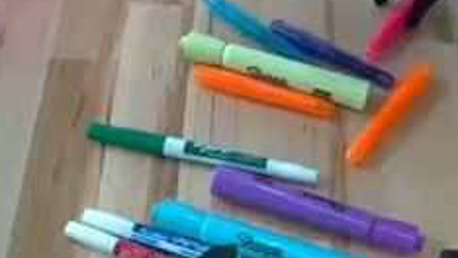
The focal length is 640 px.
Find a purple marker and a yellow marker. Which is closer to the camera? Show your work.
Purple marker: pixel (237, 186), depth ≈ 35.2 cm
Yellow marker: pixel (206, 49), depth ≈ 39.8 cm
Depths: 35.2 < 39.8
Closer to the camera: purple marker
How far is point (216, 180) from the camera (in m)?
0.353
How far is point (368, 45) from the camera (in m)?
0.421
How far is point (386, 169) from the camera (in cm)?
38.2
